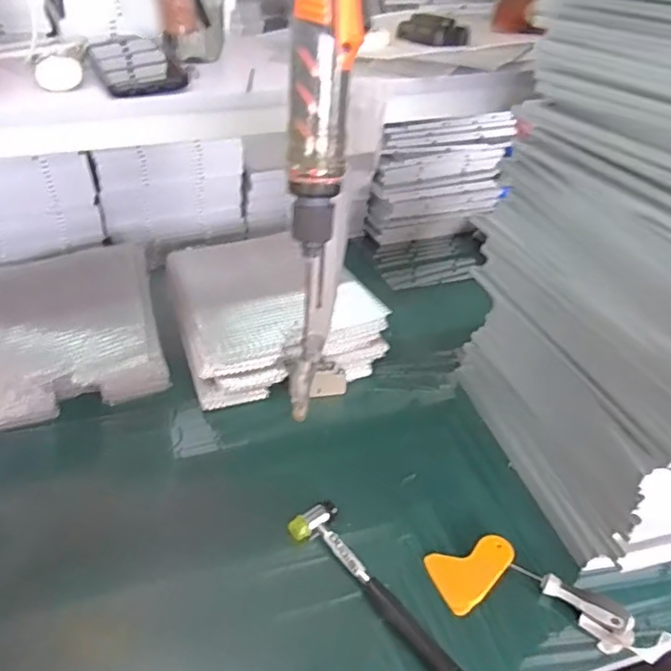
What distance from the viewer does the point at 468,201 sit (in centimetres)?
126.6

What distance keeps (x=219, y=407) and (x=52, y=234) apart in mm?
491

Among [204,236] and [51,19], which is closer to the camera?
[51,19]

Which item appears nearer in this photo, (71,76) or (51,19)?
(71,76)

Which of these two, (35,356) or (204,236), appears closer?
(35,356)

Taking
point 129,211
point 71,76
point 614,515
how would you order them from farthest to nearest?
point 129,211, point 614,515, point 71,76

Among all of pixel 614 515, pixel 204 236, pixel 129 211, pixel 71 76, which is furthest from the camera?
pixel 204 236

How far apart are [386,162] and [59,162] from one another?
0.635 metres

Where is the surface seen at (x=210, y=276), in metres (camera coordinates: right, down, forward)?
(-0.210, -0.097, 0.903)

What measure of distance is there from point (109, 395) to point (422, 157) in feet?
2.604

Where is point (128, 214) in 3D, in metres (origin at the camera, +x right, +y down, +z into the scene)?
(-0.406, -0.235, 1.044)

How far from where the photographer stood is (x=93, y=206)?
993mm

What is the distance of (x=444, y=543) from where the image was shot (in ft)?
3.377

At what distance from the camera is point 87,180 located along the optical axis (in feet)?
3.157

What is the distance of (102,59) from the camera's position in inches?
34.66

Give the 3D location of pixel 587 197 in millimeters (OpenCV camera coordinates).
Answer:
(240, -134, 579)

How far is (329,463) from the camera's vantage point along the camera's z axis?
1130 mm

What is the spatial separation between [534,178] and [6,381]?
686mm

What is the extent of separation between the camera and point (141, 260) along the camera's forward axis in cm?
92.8

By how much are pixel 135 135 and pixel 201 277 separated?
1.055 ft

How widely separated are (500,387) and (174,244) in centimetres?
70.6

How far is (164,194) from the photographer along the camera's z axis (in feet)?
3.475

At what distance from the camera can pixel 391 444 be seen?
1106 mm
